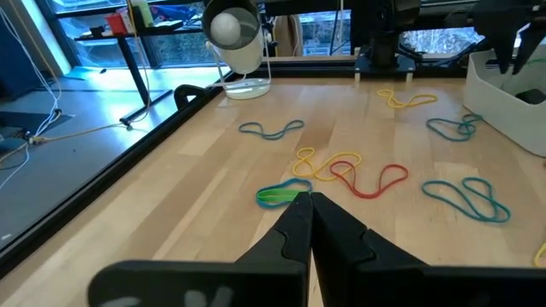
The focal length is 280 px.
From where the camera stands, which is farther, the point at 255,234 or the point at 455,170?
the point at 455,170

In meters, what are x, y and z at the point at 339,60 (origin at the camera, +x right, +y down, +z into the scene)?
(0.159, -0.241, 0.689)

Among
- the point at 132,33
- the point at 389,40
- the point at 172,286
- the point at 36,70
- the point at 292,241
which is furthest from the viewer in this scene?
the point at 36,70

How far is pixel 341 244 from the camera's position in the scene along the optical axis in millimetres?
65

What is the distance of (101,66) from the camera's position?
415.9cm

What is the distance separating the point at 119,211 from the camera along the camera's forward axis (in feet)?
1.150

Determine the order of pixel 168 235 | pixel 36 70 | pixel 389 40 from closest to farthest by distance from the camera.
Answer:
pixel 168 235
pixel 389 40
pixel 36 70

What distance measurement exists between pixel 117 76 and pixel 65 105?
78.9cm

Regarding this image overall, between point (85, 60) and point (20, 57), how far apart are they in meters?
0.749

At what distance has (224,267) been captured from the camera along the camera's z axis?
0.114 ft

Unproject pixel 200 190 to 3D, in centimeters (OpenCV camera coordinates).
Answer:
(-9.9, 4.5, 36.5)

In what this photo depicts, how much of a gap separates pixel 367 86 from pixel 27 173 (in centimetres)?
272.4

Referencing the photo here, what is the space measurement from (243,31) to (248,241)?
405mm

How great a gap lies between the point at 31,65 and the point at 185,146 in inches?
185.91

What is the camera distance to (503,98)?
0.368 m

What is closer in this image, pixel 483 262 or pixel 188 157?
pixel 483 262

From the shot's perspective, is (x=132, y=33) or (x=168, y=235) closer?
(x=168, y=235)

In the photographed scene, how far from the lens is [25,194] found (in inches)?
76.47

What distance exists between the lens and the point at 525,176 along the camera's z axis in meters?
0.316

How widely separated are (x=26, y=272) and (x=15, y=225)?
76.62 inches

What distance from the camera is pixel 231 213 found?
32.3 cm

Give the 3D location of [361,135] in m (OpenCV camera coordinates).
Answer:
(0.134, -0.033, 0.431)

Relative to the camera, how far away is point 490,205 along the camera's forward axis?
0.288 metres
